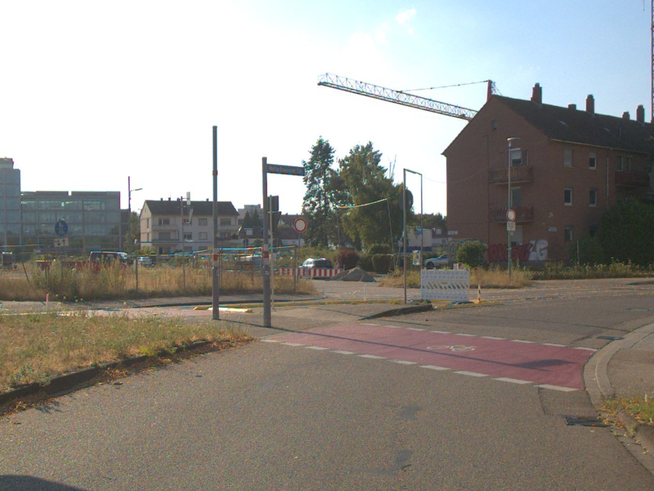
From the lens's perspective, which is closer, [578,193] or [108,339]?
[108,339]

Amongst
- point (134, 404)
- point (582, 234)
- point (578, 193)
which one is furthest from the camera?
point (578, 193)

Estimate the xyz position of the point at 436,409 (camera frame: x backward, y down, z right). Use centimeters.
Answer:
(-826, 157, 109)

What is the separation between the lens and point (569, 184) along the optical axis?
6259 cm

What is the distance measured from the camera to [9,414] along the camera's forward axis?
767cm

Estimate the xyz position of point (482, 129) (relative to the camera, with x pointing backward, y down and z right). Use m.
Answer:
(-64.73, -8.64, 12.07)

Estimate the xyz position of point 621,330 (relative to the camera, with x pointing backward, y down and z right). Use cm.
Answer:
(-1703, 165, 600)

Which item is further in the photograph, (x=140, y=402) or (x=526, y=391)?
(x=526, y=391)

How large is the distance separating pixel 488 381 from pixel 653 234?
176ft

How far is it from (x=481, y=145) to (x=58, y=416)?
2344 inches

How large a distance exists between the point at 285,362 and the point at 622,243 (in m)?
52.8

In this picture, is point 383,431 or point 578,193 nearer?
point 383,431

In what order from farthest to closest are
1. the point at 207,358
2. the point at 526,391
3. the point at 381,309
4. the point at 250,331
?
the point at 381,309 > the point at 250,331 > the point at 207,358 > the point at 526,391

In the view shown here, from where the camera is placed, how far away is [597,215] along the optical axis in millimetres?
64856

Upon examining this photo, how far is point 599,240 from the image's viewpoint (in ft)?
190

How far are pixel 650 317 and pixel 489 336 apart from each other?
6093 mm

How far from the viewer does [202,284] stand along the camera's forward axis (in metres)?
31.3

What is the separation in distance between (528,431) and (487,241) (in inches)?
2288

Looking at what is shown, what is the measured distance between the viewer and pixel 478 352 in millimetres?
13066

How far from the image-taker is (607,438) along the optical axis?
7.07 m

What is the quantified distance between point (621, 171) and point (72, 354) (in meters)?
62.1

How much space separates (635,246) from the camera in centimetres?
5929

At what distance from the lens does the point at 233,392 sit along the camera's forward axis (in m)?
9.03
